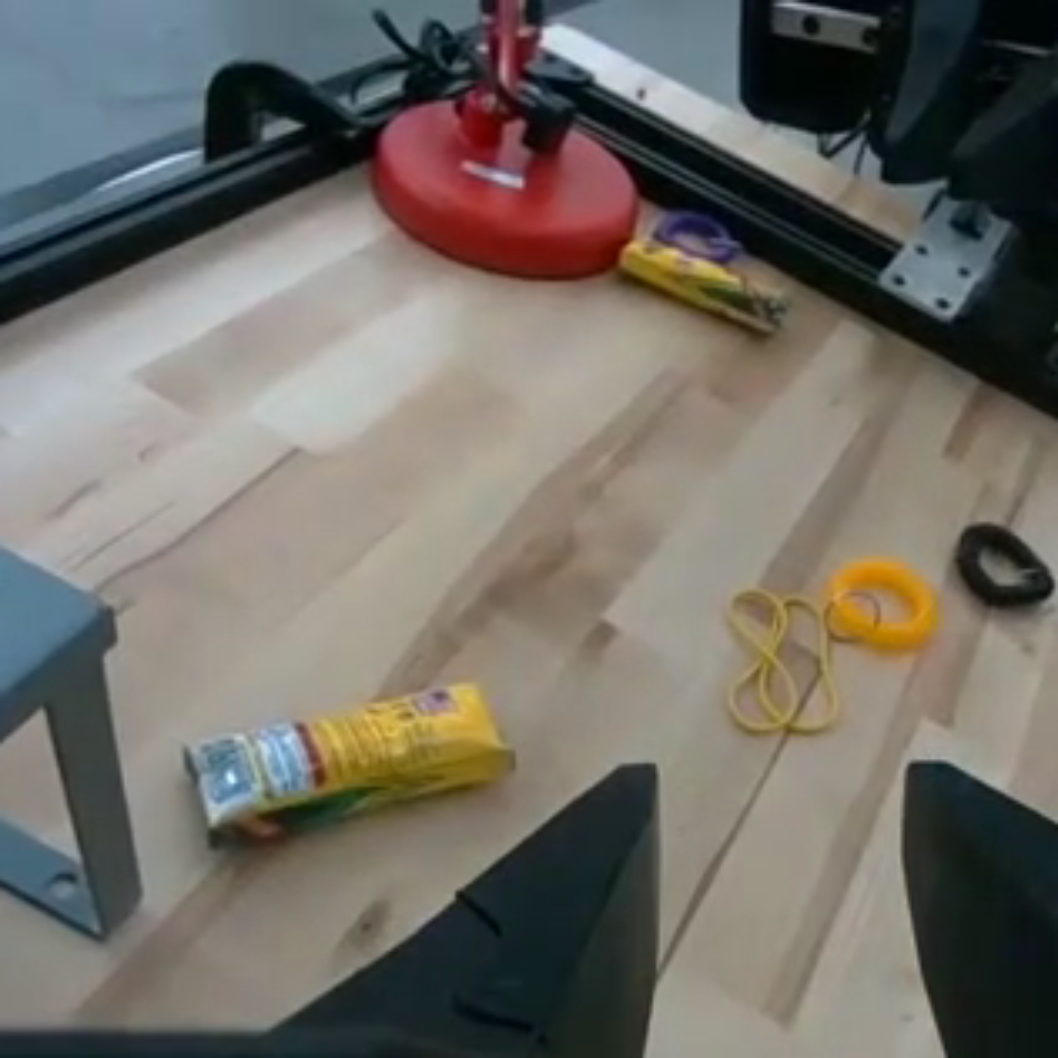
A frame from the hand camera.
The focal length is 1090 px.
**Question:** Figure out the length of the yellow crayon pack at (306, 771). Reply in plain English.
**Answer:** I'd guess 3.5 inches.

